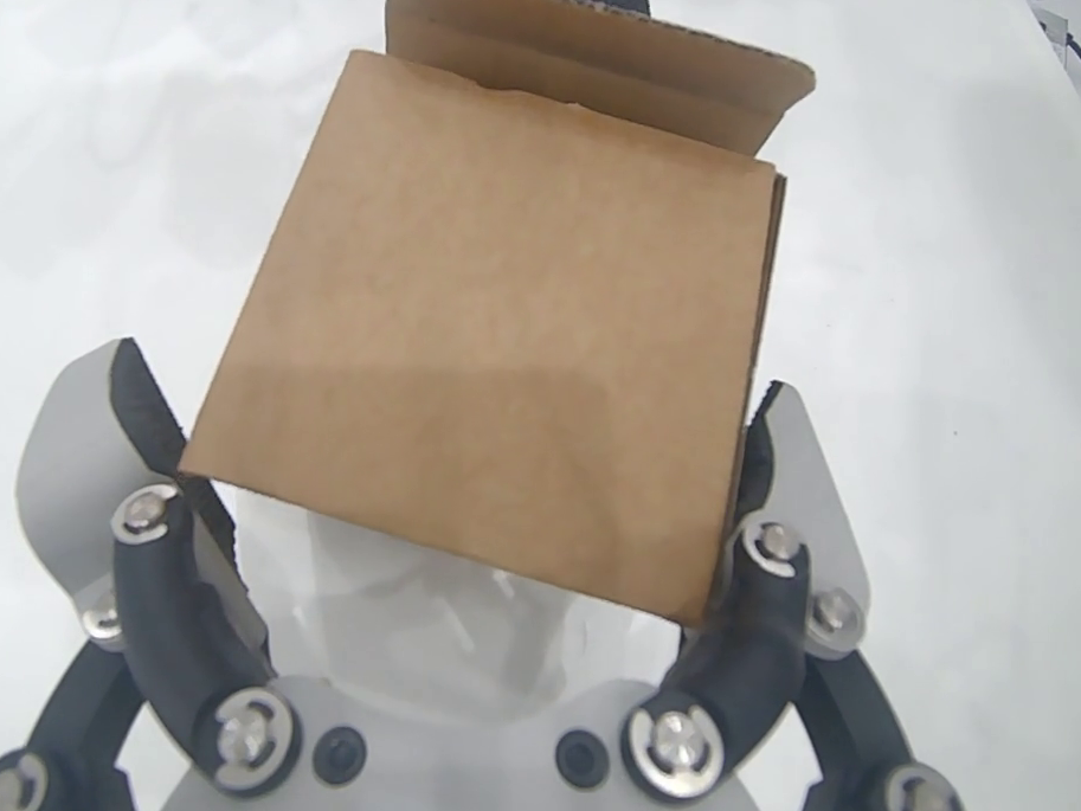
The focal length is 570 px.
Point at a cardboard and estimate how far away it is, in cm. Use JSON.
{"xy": [495, 336], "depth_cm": 9.1}
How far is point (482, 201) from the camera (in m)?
0.099
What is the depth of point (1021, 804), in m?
0.140
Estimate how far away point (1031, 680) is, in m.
0.150
